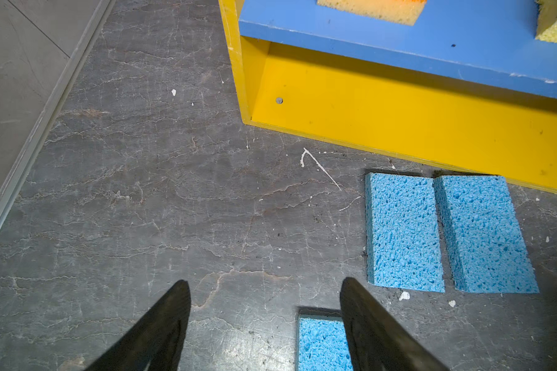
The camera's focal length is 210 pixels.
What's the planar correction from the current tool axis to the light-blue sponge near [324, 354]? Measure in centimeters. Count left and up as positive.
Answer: [-6.0, -15.3]
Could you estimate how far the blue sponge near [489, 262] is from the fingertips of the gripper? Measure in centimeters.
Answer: 28.0
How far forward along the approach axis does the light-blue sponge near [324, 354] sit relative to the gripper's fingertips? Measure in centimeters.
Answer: 4.8
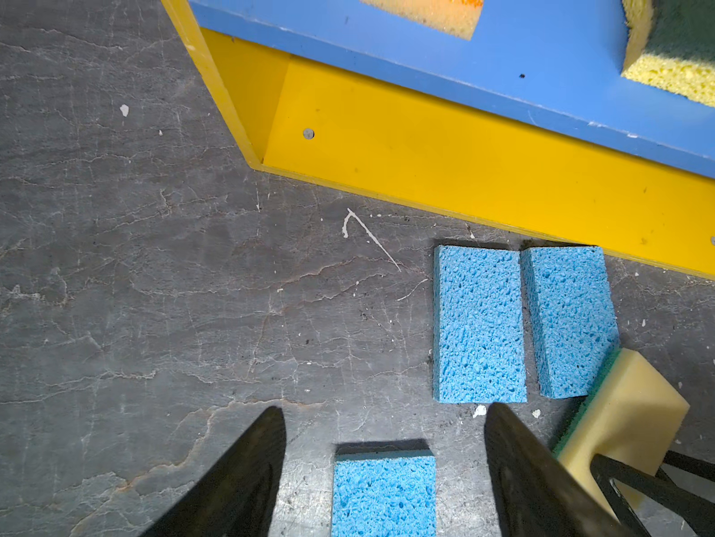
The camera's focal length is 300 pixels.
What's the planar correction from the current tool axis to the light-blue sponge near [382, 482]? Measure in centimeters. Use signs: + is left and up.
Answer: [+0.1, -14.6]
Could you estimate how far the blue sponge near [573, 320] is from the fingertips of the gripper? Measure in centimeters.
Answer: 23.8
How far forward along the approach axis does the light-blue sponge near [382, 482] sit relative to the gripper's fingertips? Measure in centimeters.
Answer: 6.4
